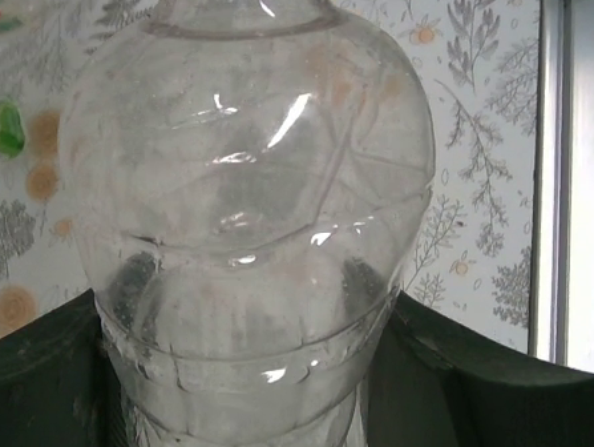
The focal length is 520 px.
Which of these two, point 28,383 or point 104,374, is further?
point 104,374

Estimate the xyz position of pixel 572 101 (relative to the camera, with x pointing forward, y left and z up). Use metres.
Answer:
(0.376, -0.190, 0.085)

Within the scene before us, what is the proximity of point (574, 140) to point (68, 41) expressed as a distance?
1.299 feet

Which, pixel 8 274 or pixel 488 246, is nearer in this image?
pixel 488 246

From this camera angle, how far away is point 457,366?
75 millimetres

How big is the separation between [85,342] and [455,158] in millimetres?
333

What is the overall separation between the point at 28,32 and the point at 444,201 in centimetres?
36.5

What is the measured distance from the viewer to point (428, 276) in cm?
37.2

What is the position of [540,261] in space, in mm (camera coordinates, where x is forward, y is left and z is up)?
(368, -163, -25)

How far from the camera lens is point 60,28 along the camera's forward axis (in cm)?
41.7

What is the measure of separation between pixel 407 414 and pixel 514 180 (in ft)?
1.053

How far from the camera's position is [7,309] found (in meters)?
0.397

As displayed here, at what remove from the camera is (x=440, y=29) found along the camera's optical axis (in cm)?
38.8

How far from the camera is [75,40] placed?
0.414 metres

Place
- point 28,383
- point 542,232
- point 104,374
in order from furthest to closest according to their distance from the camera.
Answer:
point 542,232, point 104,374, point 28,383

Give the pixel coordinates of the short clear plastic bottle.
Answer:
[245,214]

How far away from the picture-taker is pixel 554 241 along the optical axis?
36.8cm

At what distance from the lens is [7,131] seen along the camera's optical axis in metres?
0.363
